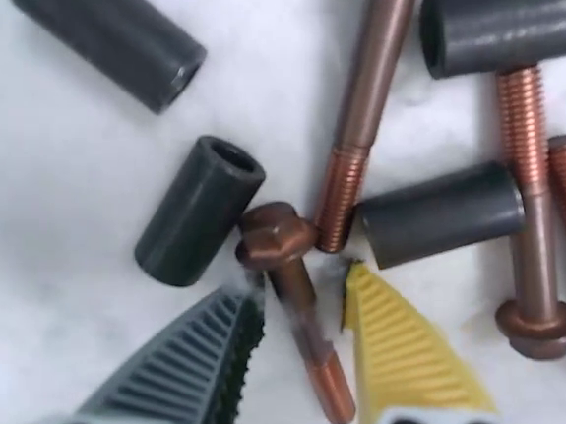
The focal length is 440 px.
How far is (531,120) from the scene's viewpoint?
95 millimetres

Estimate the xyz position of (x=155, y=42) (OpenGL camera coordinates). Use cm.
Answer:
(-2.4, 3.2, -8.4)

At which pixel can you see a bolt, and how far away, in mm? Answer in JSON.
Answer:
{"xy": [274, 243], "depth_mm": 107}

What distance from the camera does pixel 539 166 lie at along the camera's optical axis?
0.325ft

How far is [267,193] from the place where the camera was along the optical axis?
0.375 ft

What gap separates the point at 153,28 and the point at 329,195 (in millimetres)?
52

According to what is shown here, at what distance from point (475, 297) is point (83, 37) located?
0.12 meters

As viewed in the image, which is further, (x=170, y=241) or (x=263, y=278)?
(x=263, y=278)

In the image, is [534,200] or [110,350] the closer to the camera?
[534,200]

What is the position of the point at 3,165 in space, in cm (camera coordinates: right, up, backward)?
(-7.1, 1.2, -11.4)

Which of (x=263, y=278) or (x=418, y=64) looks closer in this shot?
(x=418, y=64)

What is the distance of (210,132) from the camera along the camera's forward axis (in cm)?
10.9

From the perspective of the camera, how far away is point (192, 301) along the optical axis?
0.418ft

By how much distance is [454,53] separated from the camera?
85 mm

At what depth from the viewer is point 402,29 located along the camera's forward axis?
8.9 centimetres

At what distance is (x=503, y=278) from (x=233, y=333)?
76mm

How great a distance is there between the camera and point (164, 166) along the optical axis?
113 mm
